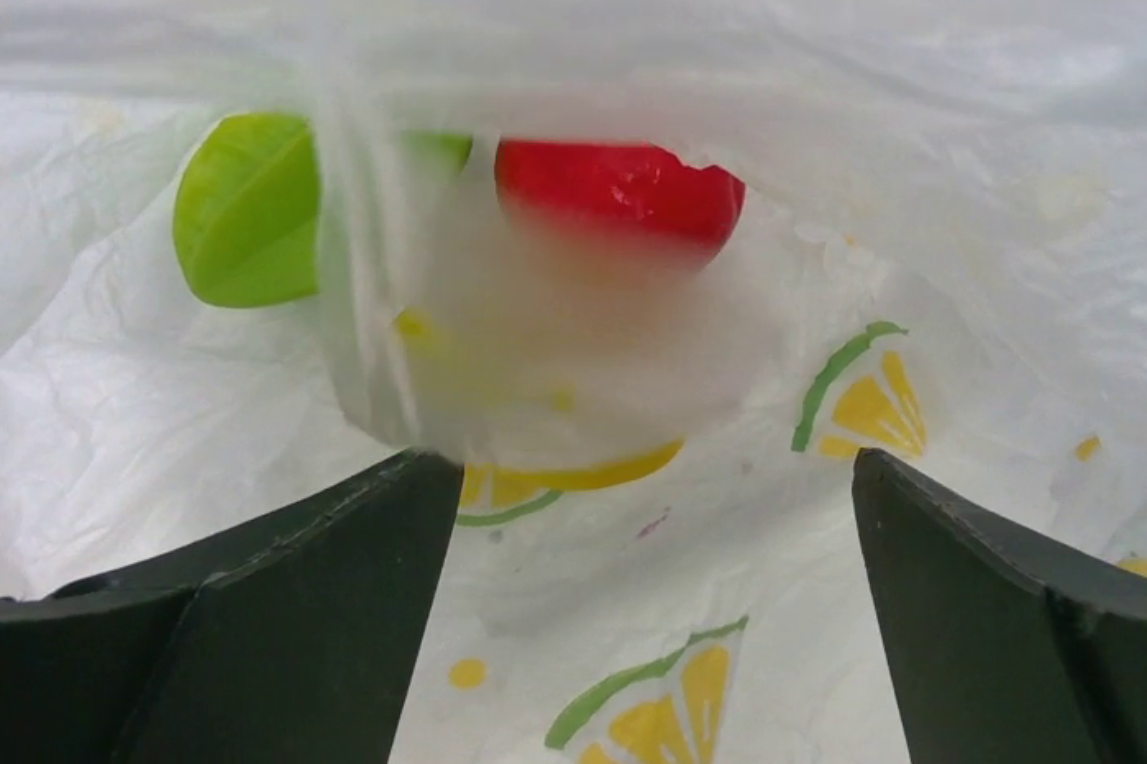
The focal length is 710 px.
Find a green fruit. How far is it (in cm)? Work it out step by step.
Location: (248, 186)
Endpoints: (246, 115), (246, 307)
Span in pixels = 307 - 115 = 192 px
True span ~ 5.9 cm
Distance = focal length * true span / span in pixels = 710 * 5.9 / 192 = 21.8 cm
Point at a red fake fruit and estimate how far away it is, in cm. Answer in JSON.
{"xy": [616, 194], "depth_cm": 23.9}
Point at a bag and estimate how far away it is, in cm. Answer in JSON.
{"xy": [1031, 292], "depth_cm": 28.9}
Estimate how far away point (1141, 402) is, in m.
0.300
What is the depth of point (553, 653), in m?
0.256
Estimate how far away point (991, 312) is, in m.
0.286
